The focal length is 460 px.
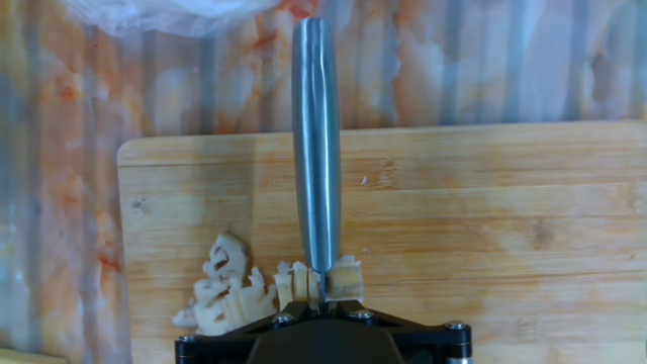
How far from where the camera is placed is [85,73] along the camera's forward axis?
12.16 inches

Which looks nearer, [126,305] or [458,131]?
[458,131]

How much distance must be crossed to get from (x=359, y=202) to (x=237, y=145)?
8.6 cm

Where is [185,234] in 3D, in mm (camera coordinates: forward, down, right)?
(297, 30, -92)

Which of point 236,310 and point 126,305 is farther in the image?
point 126,305

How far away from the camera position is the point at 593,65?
0.293 metres

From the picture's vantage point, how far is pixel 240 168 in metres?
0.292

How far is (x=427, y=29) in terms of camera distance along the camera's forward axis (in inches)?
11.69

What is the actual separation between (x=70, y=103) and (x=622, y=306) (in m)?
0.385

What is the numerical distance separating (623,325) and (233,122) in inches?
11.17

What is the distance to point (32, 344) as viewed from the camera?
0.326m

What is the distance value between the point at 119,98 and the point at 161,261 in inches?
4.46

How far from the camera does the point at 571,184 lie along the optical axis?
0.933 feet

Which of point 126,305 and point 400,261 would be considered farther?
point 126,305

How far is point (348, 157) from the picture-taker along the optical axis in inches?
11.36

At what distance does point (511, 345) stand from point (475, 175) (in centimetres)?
11.1

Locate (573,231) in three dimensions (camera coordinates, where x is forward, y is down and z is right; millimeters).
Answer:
(286, 27, 154)

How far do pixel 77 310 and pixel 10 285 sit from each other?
52mm

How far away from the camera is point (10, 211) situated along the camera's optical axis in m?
0.319

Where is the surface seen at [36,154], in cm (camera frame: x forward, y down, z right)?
(31.5, -2.4, -20.0)

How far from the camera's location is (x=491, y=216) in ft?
0.944
